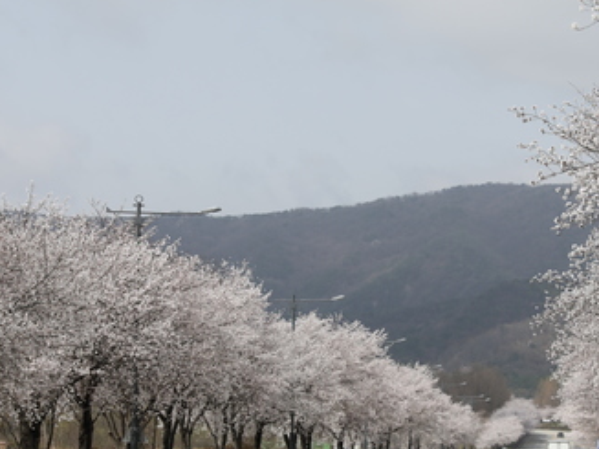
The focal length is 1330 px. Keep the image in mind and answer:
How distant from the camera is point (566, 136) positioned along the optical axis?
23077mm

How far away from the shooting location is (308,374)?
246 ft

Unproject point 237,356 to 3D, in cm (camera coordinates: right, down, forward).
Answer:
(-279, 592, 5961)

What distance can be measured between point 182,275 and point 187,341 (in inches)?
236

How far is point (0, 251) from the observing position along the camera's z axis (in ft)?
124

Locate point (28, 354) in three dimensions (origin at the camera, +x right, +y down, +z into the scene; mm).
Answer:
(-6405, 3091, 31806)

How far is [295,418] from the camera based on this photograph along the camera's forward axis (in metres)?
73.6

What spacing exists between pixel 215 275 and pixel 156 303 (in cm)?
2158

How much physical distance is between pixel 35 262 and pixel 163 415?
51.1 ft

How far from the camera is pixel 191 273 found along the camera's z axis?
2289 inches

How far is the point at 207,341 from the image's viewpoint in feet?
173

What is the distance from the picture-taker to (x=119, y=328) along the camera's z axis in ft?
136

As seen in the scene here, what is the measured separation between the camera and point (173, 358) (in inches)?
1841

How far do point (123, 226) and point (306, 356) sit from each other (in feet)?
86.0

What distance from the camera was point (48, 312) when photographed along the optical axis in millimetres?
36067

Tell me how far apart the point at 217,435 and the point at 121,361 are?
2257 cm

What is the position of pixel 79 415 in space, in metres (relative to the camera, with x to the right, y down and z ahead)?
(-7.86, 6.83, 47.88)

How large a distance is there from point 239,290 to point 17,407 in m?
31.2

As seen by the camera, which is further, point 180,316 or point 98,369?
point 180,316
